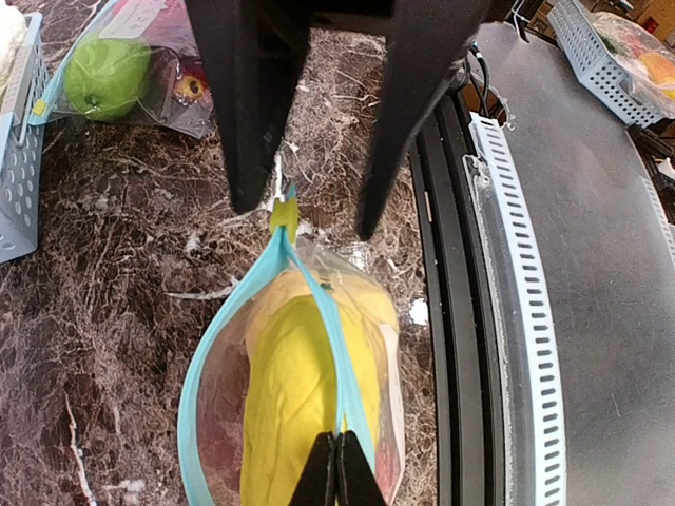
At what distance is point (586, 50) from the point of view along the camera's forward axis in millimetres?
444

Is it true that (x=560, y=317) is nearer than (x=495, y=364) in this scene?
No

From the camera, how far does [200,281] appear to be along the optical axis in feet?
0.74

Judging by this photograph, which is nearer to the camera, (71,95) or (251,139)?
(251,139)

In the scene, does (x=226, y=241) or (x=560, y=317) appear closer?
(x=226, y=241)

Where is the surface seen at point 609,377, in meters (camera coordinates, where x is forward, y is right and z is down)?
(0.264, 0.272, 0.120)

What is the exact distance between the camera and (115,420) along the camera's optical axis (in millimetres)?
177

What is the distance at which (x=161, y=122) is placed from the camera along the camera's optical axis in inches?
8.81

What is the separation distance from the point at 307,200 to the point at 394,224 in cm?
6.9

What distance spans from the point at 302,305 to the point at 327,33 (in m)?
0.37

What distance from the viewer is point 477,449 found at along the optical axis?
0.710 feet

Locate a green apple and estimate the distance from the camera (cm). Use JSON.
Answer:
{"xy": [105, 73], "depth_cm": 20.3}

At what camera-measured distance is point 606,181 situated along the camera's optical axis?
38.8 centimetres

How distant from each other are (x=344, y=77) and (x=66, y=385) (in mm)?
356

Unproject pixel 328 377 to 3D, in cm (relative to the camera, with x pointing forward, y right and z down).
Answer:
(10.4, 0.0, 3.7)

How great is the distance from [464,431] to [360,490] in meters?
0.20

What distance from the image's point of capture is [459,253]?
0.914 feet

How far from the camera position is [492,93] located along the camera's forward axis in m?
0.39
